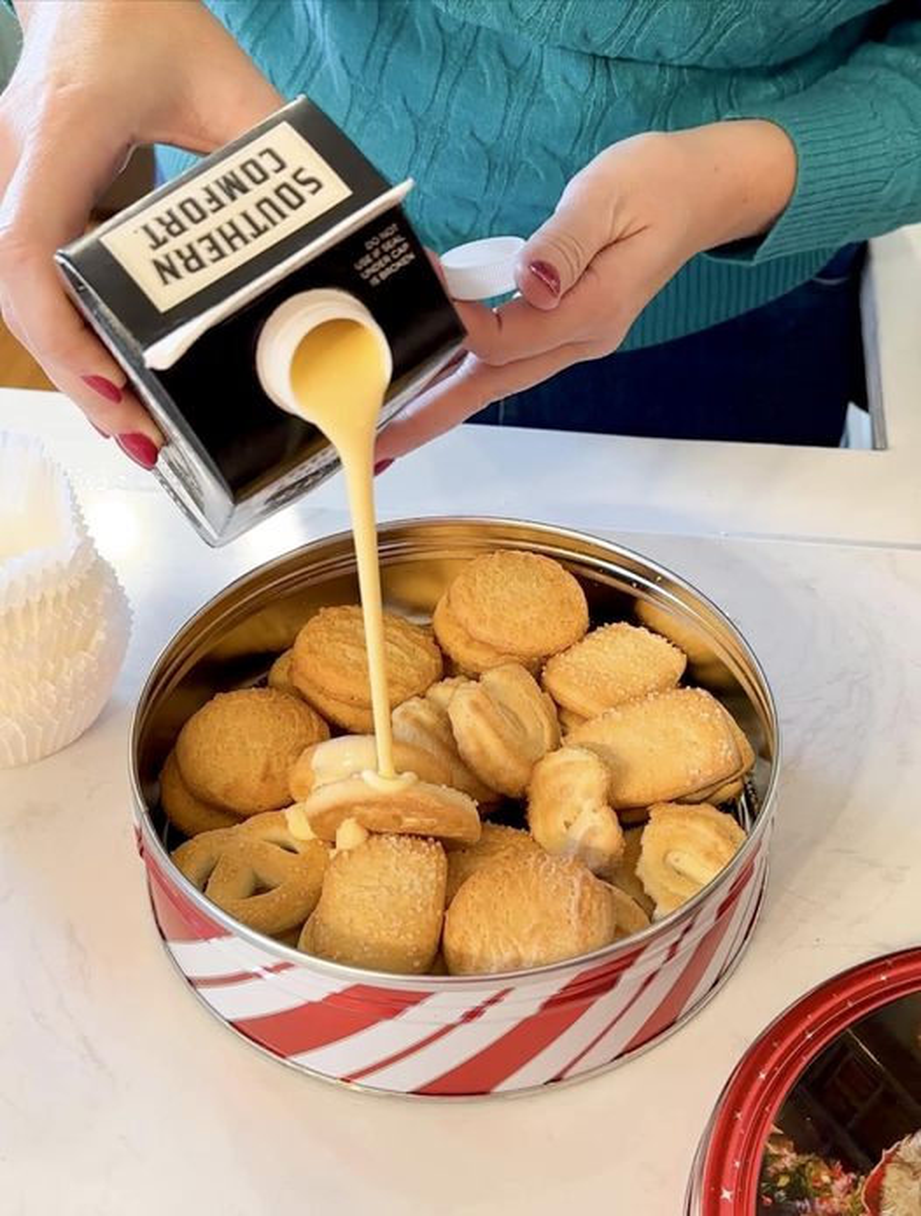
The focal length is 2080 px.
The pretzel-shaped cookie @ [258, 872]: how wide? [cm] -> 4.7 cm.
2 cm wide hole, the butter cookie @ [664, 746] pass or not -> No.
Could you tell me whether the cookie tin @ [447, 1008] would fit into a gap 14 cm wide? -> No.
